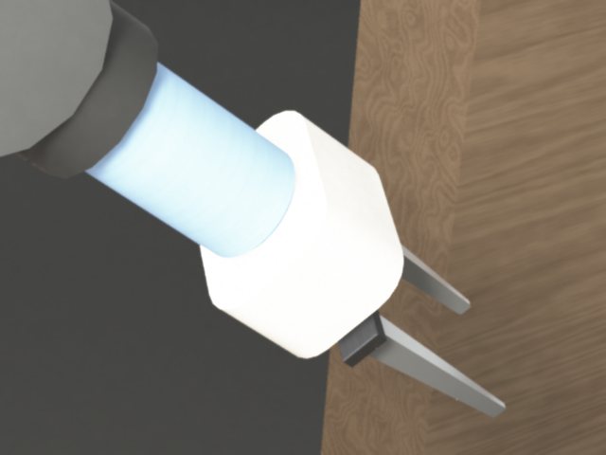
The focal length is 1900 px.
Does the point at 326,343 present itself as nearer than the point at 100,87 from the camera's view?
No

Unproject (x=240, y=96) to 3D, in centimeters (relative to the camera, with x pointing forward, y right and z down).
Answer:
(311.0, -10.1, -21.4)

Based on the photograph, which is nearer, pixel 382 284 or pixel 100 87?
pixel 100 87

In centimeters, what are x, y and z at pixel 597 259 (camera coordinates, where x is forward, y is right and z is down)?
(160.6, 24.9, 2.7)

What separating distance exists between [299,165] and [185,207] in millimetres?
52

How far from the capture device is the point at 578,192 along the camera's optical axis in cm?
154.8

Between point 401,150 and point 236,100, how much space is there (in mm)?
1599

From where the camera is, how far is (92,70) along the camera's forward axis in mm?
617

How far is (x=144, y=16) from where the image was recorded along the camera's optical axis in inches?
131.39

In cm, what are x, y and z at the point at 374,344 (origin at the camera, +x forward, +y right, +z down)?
(69.5, 2.6, 4.3)

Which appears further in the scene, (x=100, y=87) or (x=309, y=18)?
(x=309, y=18)

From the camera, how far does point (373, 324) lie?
69.5cm

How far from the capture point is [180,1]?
133.82 inches

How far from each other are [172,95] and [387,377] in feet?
3.232

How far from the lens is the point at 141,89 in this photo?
0.635 m

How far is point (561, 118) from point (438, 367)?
0.793 m

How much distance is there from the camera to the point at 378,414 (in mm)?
1646

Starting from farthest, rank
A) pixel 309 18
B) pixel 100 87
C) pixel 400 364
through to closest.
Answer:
pixel 309 18 > pixel 400 364 > pixel 100 87

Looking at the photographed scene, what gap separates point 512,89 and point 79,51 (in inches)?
34.09

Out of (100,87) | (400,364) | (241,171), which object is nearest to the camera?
(100,87)

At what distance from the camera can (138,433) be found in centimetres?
234.6

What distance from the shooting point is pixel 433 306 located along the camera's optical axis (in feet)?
5.025

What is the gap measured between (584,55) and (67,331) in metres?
1.204
